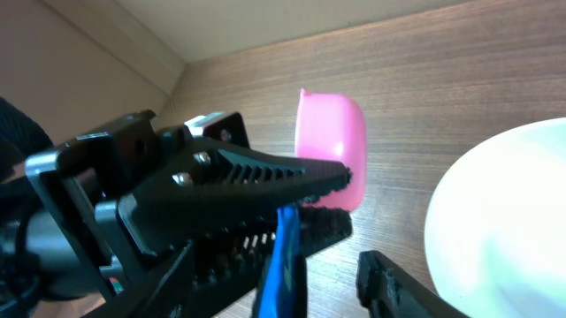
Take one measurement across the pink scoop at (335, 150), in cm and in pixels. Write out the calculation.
True size: about 3.4 cm
Edge pixels: (294, 148), (366, 153)
Size in pixels = sqrt((366 - 294)^2 + (153 - 148)^2) = 72 px
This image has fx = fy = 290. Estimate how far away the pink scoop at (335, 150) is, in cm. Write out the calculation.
Depth = focal length * true size / size in pixels = 290 * 3.4 / 72 = 13.7 cm
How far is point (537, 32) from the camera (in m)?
0.320
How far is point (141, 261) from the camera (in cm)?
10.1
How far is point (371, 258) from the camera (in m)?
0.088
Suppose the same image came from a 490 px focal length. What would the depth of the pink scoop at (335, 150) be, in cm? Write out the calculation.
Depth = focal length * true size / size in pixels = 490 * 3.4 / 72 = 23.1 cm
